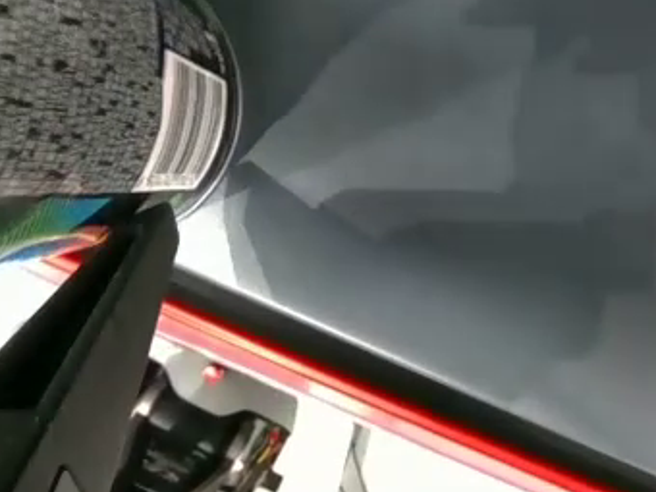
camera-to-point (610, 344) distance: 15.4 cm
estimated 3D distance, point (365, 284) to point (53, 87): 8.9 cm
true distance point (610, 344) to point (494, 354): 2.9 cm
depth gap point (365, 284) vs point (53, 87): 7.0 cm
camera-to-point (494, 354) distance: 15.5 cm
